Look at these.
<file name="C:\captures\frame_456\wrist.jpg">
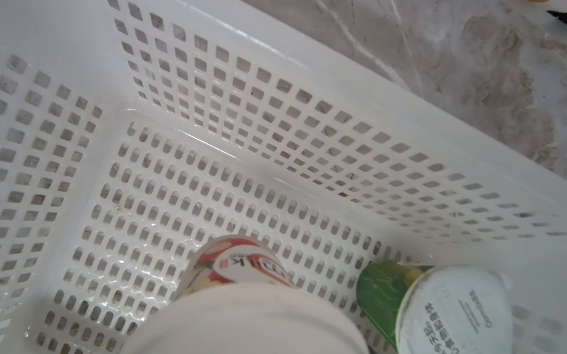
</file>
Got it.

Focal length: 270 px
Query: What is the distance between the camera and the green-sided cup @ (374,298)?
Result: about 19cm
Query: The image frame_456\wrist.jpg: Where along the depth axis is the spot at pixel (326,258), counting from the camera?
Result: about 21cm
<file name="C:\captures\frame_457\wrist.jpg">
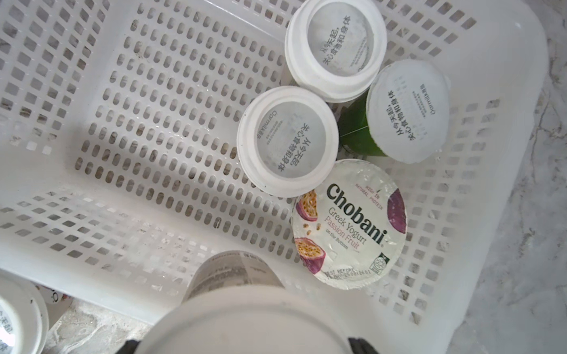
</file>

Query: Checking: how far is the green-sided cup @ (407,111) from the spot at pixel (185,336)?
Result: about 21cm
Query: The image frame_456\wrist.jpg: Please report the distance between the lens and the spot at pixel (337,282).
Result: about 22cm
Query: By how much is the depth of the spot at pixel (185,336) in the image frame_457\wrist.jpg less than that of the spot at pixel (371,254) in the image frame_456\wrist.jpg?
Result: 16cm
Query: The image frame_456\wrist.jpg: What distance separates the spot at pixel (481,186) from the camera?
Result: about 15cm
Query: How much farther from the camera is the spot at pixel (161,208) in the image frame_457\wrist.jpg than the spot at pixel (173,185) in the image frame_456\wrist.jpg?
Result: 4cm
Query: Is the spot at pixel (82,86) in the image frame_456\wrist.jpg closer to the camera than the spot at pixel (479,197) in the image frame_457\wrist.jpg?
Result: yes
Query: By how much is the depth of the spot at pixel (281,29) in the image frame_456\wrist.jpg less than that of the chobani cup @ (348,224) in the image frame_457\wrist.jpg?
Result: 11cm
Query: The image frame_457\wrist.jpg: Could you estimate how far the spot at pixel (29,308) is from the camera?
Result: about 15cm
